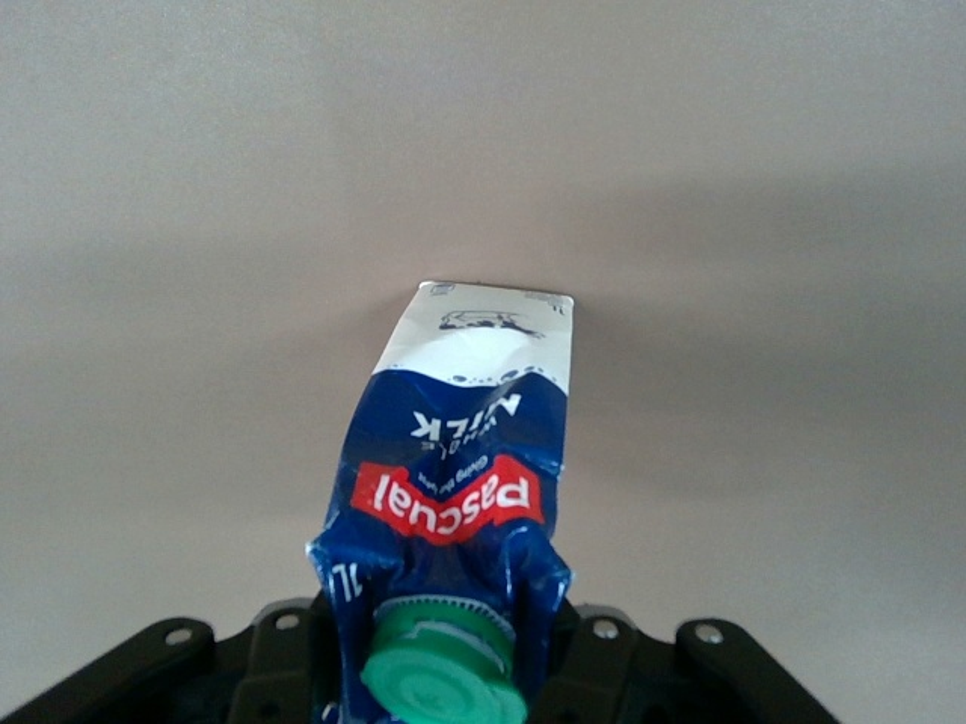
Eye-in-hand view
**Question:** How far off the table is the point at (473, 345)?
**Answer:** roughly 8.8 cm

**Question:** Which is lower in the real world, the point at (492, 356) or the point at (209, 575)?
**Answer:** the point at (209, 575)

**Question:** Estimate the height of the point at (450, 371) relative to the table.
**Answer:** roughly 10.5 cm

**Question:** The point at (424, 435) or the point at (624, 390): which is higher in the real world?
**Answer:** the point at (424, 435)

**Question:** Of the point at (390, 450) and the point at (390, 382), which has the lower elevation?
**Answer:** the point at (390, 382)

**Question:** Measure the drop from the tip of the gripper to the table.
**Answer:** roughly 15.0 cm

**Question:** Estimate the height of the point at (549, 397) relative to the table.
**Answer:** roughly 12.0 cm

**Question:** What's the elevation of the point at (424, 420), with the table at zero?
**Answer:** roughly 13.0 cm

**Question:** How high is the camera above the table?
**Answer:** roughly 27.5 cm

